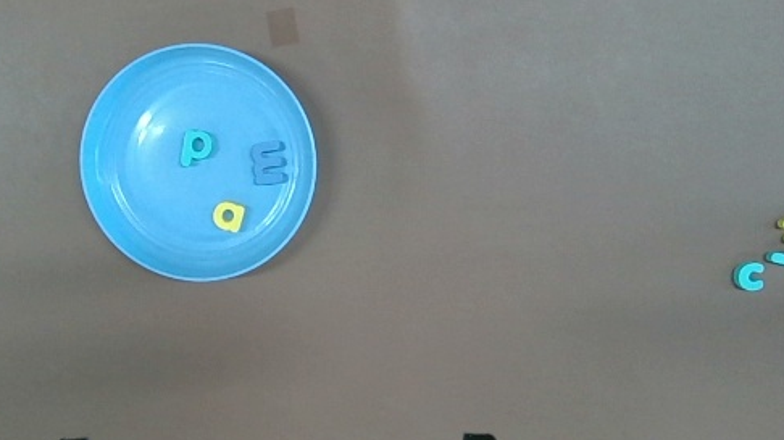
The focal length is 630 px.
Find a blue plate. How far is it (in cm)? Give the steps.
Position in the image: (121, 221)
Edges: (79, 162), (318, 162)
Size in the image = 318 - 79 = 239 px
Physical size ≈ 20.0 cm
Depth = focal length * physical size / size in the image = 630 * 20.0 / 239 = 52.7 cm
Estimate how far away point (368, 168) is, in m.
0.542
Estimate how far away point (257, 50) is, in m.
0.533
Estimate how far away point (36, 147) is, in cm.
54.7
